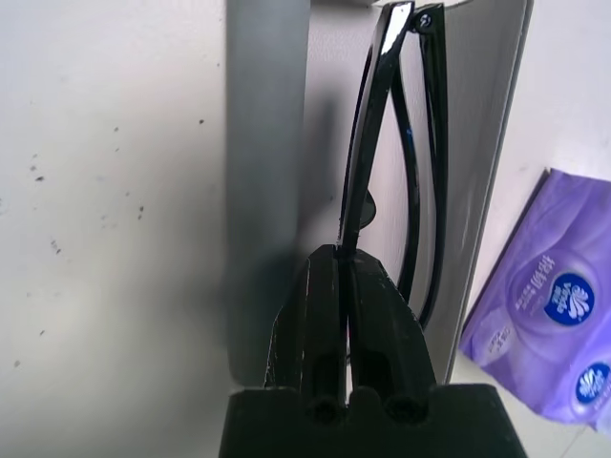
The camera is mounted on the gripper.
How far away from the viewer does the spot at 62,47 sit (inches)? 4.6 in
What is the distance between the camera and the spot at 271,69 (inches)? 5.5 in
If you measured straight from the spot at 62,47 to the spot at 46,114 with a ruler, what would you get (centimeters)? 2.2 cm
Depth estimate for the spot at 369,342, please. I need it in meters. 0.083 m
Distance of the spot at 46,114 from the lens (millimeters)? 120 mm
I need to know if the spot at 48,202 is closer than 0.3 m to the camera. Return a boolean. true
